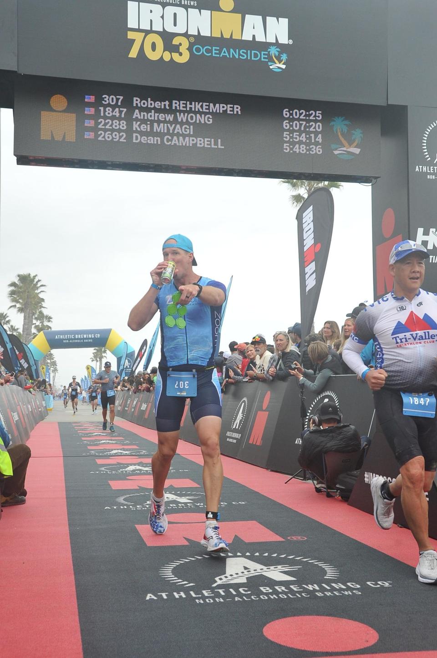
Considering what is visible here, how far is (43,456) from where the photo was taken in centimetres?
1078

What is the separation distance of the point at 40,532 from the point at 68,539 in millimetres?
379

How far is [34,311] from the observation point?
74438mm

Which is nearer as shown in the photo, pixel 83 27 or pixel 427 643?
pixel 427 643

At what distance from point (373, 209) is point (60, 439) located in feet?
29.0

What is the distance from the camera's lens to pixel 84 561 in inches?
158

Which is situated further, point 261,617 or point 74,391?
point 74,391

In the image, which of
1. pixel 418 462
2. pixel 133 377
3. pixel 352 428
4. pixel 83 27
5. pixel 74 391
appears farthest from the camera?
pixel 74 391

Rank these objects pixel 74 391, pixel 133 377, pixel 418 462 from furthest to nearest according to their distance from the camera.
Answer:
pixel 74 391 > pixel 133 377 > pixel 418 462

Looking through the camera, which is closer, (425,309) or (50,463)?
(425,309)

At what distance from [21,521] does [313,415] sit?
3516 mm

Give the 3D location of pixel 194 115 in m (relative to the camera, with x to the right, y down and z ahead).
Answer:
(-0.34, -3.06, 9.18)

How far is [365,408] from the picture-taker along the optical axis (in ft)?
21.9

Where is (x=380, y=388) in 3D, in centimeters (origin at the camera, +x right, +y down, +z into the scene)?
(101, 37, 401)

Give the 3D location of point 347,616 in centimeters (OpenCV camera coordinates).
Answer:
(60, 134, 298)

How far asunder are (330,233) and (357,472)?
13.4ft

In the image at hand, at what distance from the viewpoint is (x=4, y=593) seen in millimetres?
3379

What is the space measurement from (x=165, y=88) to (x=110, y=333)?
38.4 metres

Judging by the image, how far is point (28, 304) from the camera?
71375 mm

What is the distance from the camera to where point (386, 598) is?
3264mm

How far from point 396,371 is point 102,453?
307 inches

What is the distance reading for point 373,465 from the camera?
5.52m

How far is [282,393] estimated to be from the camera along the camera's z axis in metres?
9.05
